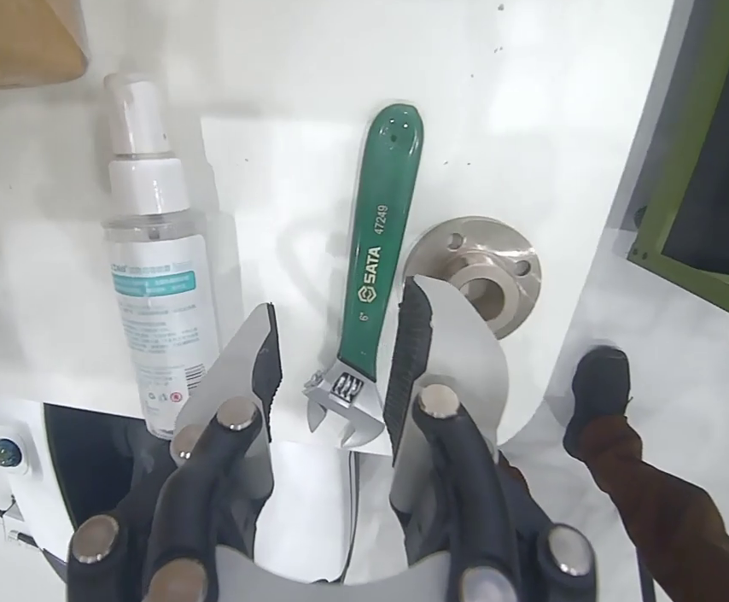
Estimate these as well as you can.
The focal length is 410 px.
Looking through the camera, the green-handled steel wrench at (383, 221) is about 162 millimetres away.
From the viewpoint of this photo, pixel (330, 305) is 185 millimetres away.
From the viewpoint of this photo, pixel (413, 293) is 121 millimetres away.
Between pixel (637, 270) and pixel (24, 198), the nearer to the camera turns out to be pixel (24, 198).
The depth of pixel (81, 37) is 147 millimetres.
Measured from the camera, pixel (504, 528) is 66 millimetres away.
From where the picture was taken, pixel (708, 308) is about 832 millimetres away.
